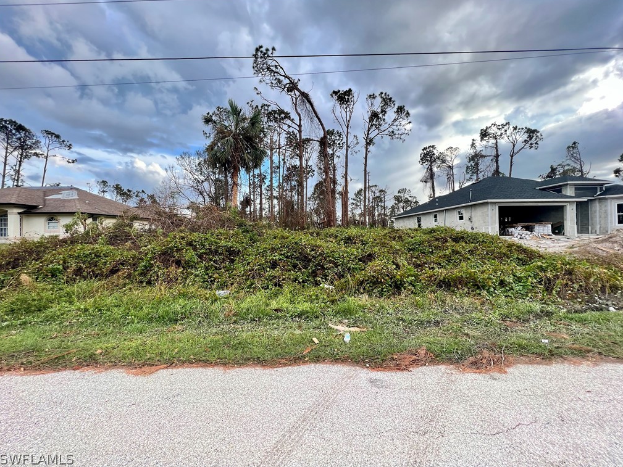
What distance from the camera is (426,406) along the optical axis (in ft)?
6.00

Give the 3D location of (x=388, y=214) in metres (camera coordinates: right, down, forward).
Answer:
(11.70, -2.86, 36.81)

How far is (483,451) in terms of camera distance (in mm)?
1481

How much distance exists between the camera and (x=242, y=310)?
3.78m

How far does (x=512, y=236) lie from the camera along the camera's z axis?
1667 centimetres

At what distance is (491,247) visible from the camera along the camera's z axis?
269 inches

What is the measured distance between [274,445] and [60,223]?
2493 centimetres

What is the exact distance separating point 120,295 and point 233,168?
1194cm

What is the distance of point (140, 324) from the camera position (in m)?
3.44

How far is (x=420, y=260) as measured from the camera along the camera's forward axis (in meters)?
6.00

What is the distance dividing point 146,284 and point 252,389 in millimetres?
4449

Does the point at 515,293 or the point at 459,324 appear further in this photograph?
the point at 515,293

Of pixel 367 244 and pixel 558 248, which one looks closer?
pixel 367 244

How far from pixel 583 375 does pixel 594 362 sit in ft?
1.35

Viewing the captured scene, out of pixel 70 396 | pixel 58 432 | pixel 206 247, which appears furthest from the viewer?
pixel 206 247

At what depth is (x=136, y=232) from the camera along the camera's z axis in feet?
25.1

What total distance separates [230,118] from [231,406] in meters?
15.9

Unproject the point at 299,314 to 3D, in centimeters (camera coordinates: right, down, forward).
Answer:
(-19, 125, 376)

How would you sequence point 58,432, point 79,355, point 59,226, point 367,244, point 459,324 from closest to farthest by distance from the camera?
point 58,432 → point 79,355 → point 459,324 → point 367,244 → point 59,226

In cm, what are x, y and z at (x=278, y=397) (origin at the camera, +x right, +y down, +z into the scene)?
(-26, 131, 196)

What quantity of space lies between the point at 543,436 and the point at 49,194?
3069 cm

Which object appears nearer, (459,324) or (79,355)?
(79,355)

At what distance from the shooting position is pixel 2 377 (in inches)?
90.6
